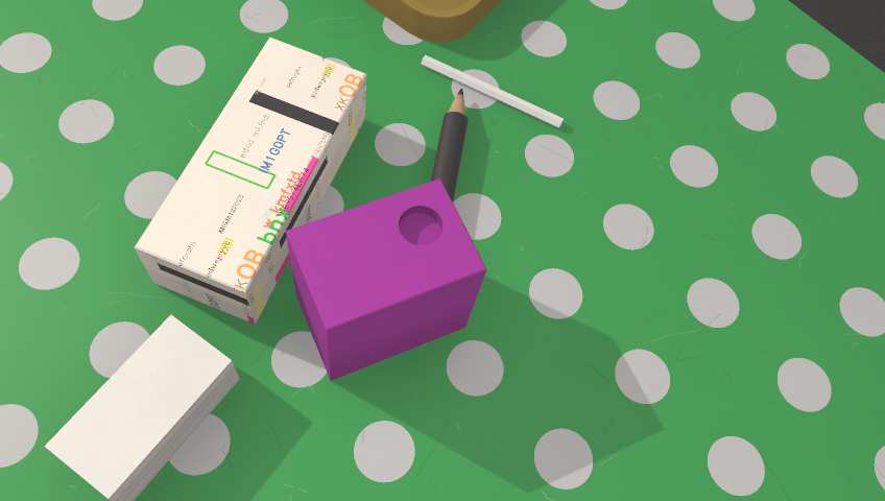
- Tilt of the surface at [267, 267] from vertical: 0 degrees
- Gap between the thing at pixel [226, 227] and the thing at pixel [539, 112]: 4.7 cm
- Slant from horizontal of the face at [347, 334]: 90 degrees
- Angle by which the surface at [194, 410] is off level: 89 degrees
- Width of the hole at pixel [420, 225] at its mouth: 1.8 cm
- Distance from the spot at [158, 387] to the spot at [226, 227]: 7.2 cm
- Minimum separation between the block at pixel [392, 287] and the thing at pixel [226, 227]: 1.0 cm
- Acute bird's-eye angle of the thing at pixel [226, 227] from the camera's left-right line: 69 degrees
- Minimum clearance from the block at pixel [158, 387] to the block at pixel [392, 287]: 3.6 cm
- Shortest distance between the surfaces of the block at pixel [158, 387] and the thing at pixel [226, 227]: 1.7 cm
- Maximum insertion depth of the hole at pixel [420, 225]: 0.6 cm
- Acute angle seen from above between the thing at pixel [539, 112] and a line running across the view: 26 degrees
